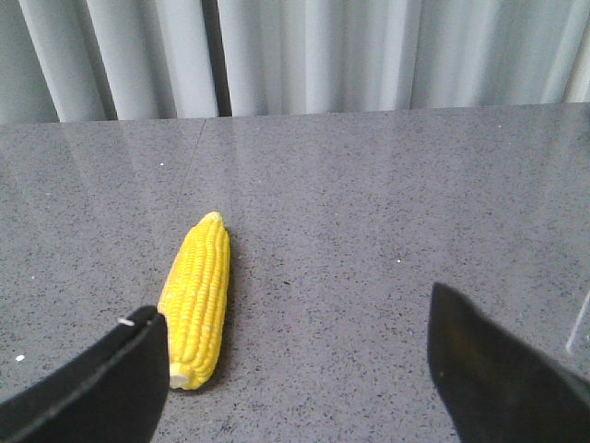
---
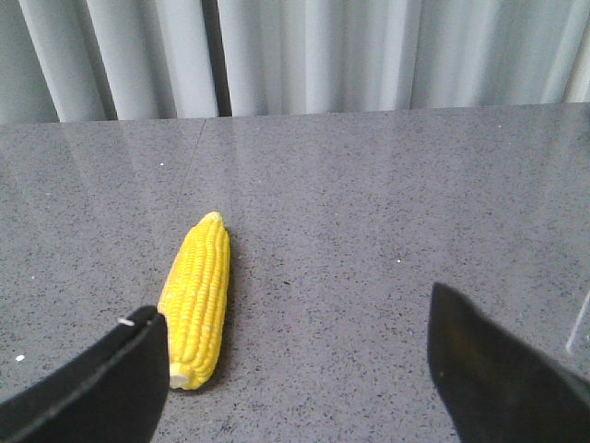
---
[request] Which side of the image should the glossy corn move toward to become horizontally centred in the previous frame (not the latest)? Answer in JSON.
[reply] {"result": "right"}
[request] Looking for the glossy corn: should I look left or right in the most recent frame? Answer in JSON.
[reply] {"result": "left"}
